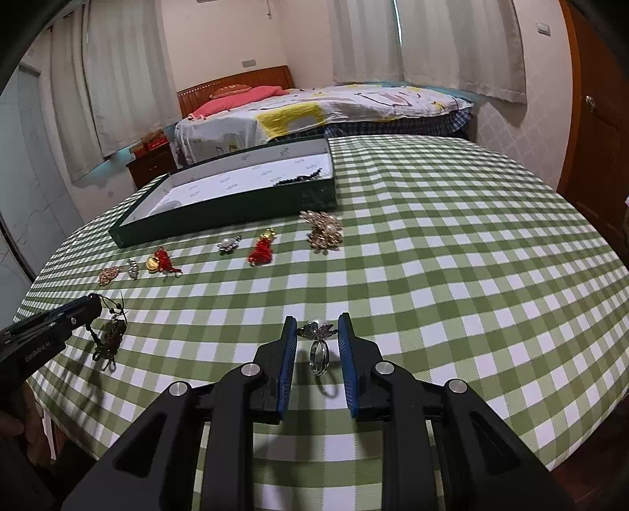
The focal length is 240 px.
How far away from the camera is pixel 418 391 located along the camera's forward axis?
6.1 cm

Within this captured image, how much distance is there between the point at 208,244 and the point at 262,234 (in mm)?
61

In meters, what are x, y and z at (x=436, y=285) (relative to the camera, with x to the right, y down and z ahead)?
(0.084, 0.015, 0.155)

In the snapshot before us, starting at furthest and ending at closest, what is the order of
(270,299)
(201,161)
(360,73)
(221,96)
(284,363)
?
(221,96) → (360,73) → (201,161) → (270,299) → (284,363)

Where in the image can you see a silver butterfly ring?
[317, 346]

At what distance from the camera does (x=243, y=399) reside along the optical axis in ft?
0.198

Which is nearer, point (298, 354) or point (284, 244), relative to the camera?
point (298, 354)

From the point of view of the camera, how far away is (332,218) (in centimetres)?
22.3

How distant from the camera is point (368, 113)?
2.451 ft

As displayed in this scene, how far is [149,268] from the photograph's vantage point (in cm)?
21.4

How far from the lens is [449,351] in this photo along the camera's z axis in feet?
0.388

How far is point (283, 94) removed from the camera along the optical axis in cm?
194.5

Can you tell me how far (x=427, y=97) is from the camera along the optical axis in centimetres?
101.9

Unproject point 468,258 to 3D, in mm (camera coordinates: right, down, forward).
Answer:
(122, -4, 169)

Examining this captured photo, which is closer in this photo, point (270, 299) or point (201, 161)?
point (270, 299)

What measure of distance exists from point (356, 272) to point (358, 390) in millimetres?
116

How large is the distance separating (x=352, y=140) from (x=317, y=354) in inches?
20.89

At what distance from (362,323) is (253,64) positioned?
10.225 feet
